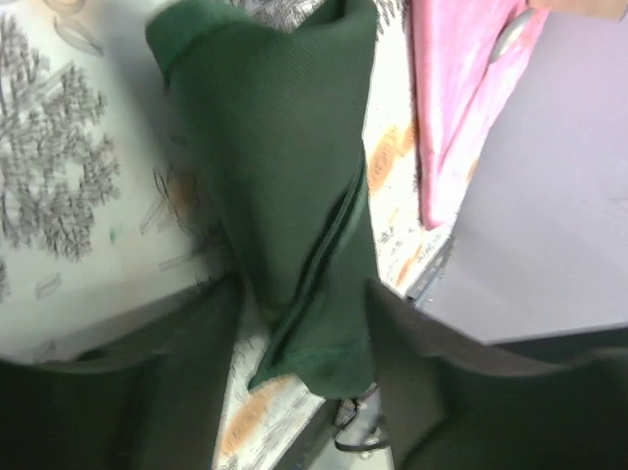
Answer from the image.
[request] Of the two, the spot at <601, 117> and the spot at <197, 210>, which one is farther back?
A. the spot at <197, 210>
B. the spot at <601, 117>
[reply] B
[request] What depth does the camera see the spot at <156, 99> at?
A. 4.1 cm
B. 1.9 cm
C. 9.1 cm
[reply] C
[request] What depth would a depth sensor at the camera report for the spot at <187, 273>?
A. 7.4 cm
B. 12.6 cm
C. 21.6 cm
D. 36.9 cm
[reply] B
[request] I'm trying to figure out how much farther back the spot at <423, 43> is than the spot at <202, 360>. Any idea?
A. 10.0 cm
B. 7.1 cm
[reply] A
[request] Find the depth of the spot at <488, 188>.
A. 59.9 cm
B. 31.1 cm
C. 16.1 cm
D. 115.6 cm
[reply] A
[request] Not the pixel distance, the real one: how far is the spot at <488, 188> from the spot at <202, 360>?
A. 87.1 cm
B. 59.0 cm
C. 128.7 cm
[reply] B
